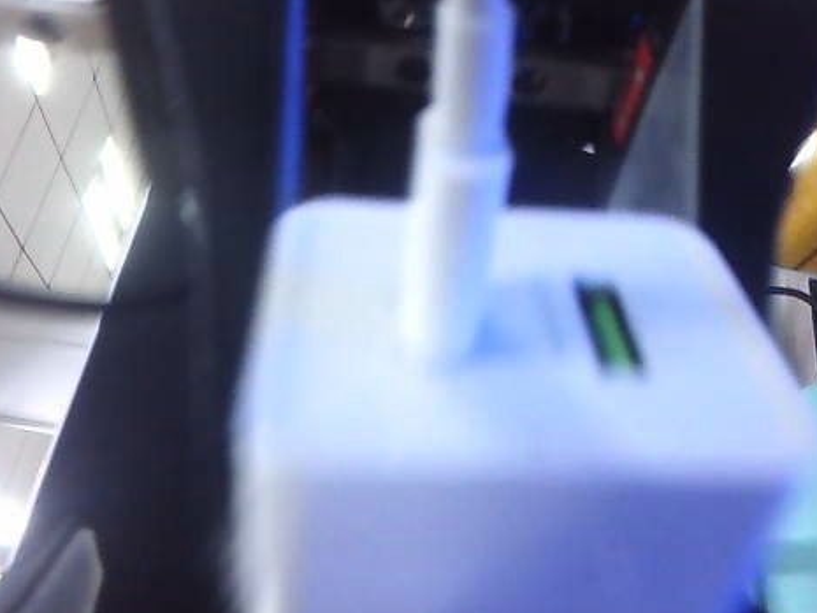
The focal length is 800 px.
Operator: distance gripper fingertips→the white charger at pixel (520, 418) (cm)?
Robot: 4.0 cm.
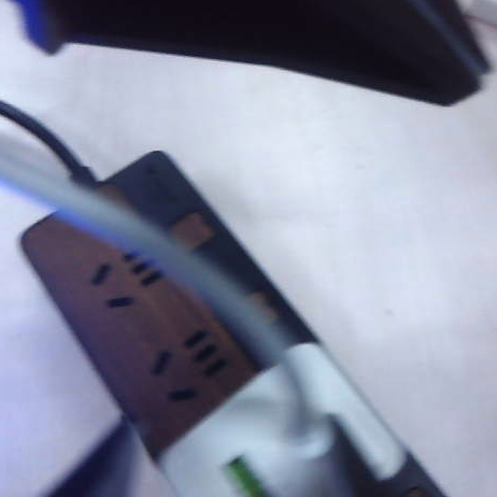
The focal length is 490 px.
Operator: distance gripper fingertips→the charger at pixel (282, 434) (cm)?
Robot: 6.9 cm.
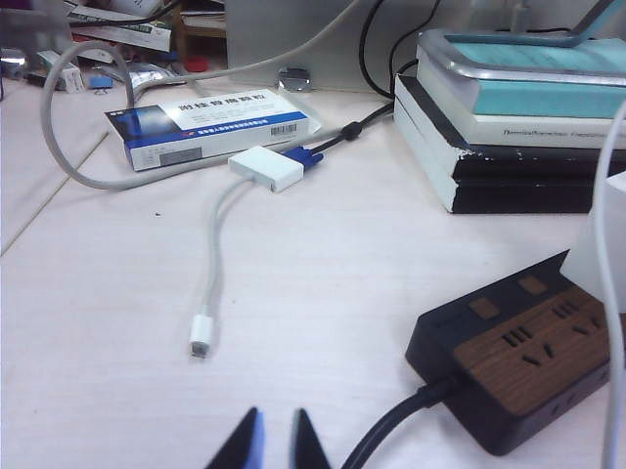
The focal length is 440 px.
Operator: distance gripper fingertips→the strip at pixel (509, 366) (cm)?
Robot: 16.1 cm.
